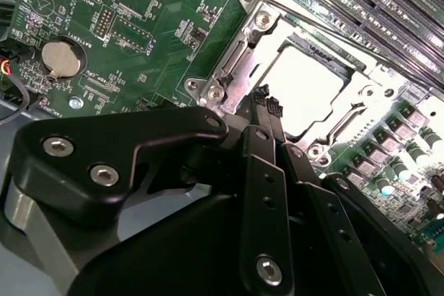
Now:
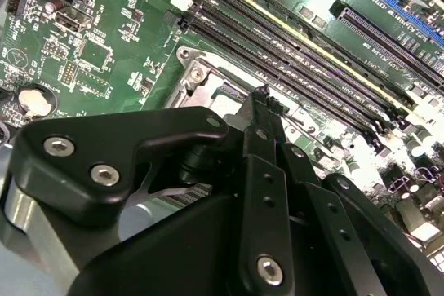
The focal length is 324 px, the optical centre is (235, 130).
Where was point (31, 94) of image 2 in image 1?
[57, 48]
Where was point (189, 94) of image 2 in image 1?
[251, 47]
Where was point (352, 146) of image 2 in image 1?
[433, 113]
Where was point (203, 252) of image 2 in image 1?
on the gripper
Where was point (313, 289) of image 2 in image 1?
on the gripper
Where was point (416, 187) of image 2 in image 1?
out of view
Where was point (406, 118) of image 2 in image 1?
out of view
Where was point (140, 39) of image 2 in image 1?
out of view
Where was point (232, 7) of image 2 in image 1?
out of view
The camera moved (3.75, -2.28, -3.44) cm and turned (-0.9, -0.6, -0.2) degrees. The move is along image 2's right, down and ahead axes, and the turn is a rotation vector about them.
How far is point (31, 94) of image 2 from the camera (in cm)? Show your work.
Match in image 1: (57, 48)
Lens distortion: small
Corrected for the turn = (57, 48) rotated by (0.9, 0.6, 0.2) degrees = (61, 42)
Disparity in y = 42 − 94 = -52 px
Pixels from centre = 42 − 130 = -88 px
Depth = (focal length × move down − pixels from centre × move ahead) ÷ disparity = (324 × (-2.28) − (-88) × (-3.44)) ÷ (-52) = (-738.72 − 302.72) ÷ (-52) = -1041.44 ÷ (-52) = 20.0 cm
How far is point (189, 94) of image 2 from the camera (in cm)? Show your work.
Match in image 1: (251, 47)
Lens distortion: small
Corrected for the turn = (251, 47) rotated by (0.9, 0.6, 0.2) degrees = (255, 42)
Disparity in x = 255 − 189 = 66 px
Pixels from centre = 255 − 235 = 20 px
Depth = (focal length × move right − pixels from centre × move ahead) ÷ disparity = (324 × 3.75 − 20 × (-3.44)) ÷ 66 = (1215 − (-68.8)) ÷ 66 = 1283.8 ÷ 66 = 19.5 cm
